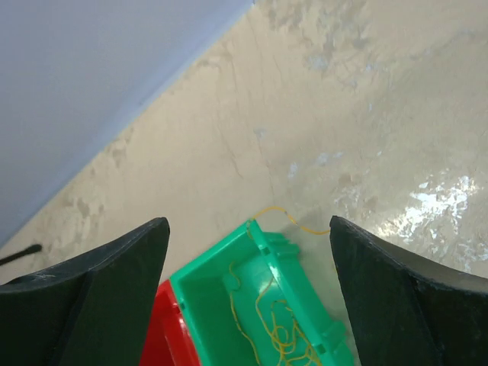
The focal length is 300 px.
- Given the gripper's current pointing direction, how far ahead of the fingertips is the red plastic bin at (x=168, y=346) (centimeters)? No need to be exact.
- Roughly 1cm ahead of the tips.
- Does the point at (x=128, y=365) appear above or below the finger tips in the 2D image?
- The point at (x=128, y=365) appears below the finger tips in the 2D image.
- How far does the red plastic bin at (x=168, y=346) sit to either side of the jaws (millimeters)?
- Estimate: 108mm to the left.
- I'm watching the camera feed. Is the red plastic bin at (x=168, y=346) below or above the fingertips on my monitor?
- In the picture, the red plastic bin at (x=168, y=346) is below the fingertips.
